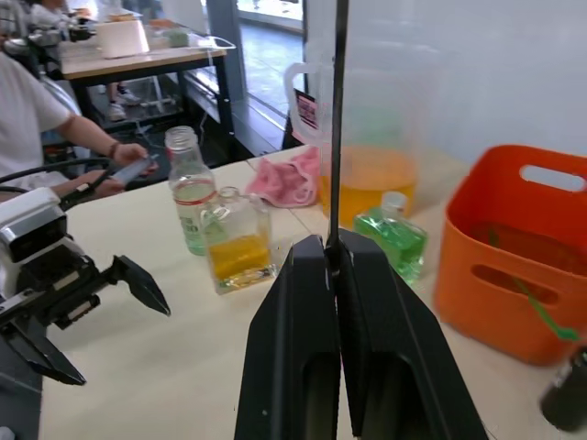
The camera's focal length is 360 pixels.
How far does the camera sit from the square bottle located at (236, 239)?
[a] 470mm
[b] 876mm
a

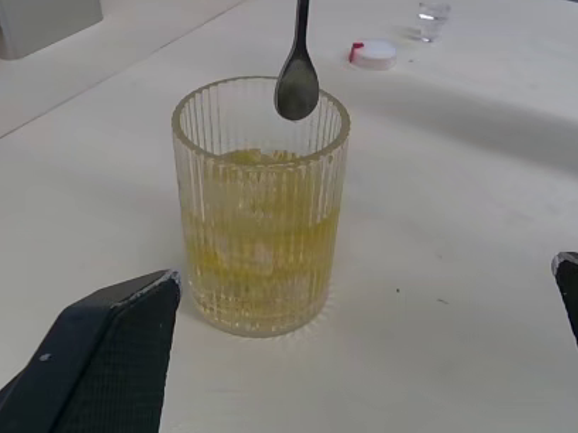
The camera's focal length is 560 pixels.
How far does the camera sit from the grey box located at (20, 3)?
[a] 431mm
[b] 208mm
a

